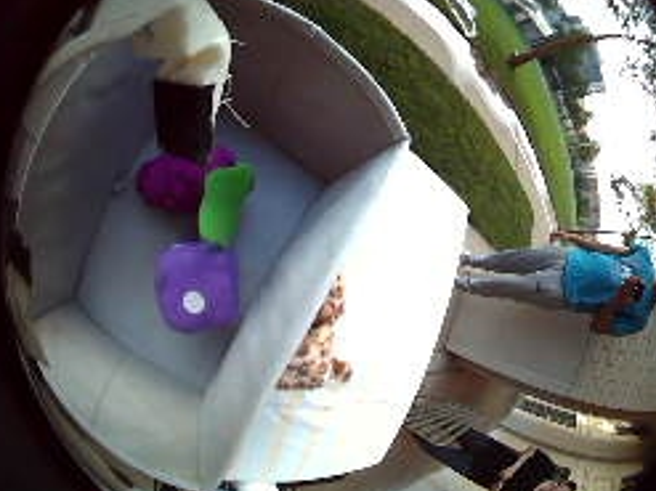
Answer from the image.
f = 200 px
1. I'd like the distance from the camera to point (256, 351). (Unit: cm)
around 13.0cm
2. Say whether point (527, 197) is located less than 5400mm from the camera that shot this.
yes
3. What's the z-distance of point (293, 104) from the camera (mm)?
around 154mm
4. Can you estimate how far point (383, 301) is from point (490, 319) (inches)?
around 63.6in
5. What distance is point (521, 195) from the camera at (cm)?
around 211.1cm
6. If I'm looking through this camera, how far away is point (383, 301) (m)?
around 0.315m
